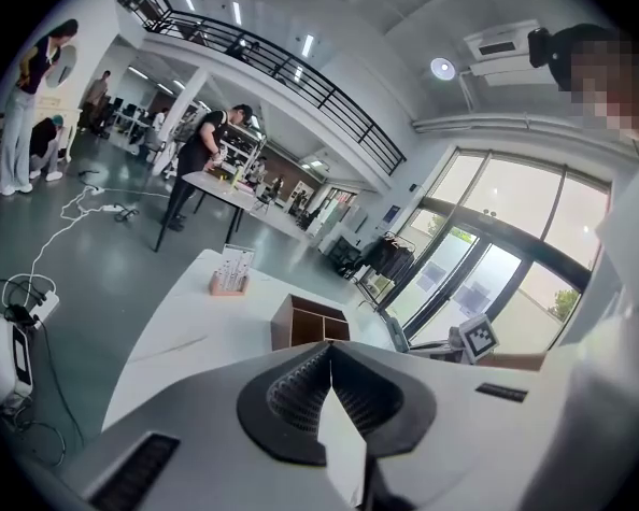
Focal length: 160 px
Query: From this vantage point, how far off is the box @ (x=309, y=323)?
Result: roughly 0.41 meters
Query: Check whether the distance from the camera to the point at (x=366, y=238) exceeds 2 meters.
Result: yes
Query: Depth estimate for the point at (x=400, y=310), please.
Result: roughly 2.79 meters
Query: Where along the depth axis is the point at (x=312, y=247), counting from the camera?
Result: roughly 4.61 meters
Query: Find the depth of the point at (x=246, y=235).
Result: roughly 2.82 meters
Query: How far into the scene is the point at (x=277, y=233), counting from the camera?
Result: roughly 3.91 meters
Query: Checking: how far is the point at (x=249, y=223) from my camera right now?
Result: roughly 3.38 meters
